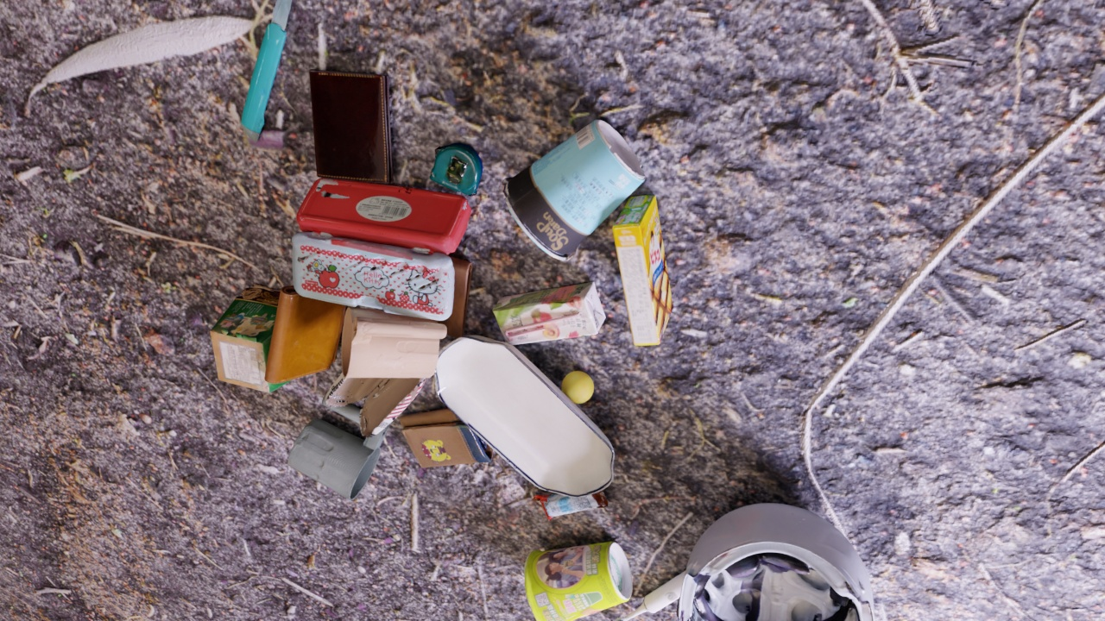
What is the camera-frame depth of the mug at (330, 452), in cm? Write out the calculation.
Opposite edges: (359, 409), (317, 482)
True span parallel to the image plane ≈ 12.0 cm
Apparent span = √((359 - 317)² + (482 - 409)²) = 84 px
Focal length ≈ 790 px
Depth = focal length × true span / apparent span = 790 × 12.0 / 84 = 112.9 cm
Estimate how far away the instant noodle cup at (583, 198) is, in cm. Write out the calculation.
Opposite edges: (522, 231), (632, 149)
True span parallel to the image plane ≈ 14.1 cm
Apparent span = √((632 - 522)² + (231 - 149)²) = 137 px
Depth = focal length × true span / apparent span = 790 × 14.1 / 137 = 81.3 cm
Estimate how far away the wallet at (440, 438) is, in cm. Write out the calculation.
Opposite edges: (400, 418), (490, 459)
True span parallel to the image plane ≈ 13.6 cm
Apparent span = √((490 - 400)² + (459 - 418)²) = 99 px
Depth = focal length × true span / apparent span = 790 × 13.6 / 99 = 108.5 cm
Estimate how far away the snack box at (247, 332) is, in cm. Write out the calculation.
Opposite edges: (253, 286), (259, 390)
True span parallel to the image plane ≈ 13.9 cm
Apparent span = √((259 - 253)² + (390 - 286)²) = 104 px
Depth = focal length × true span / apparent span = 790 × 13.9 / 104 = 105.6 cm
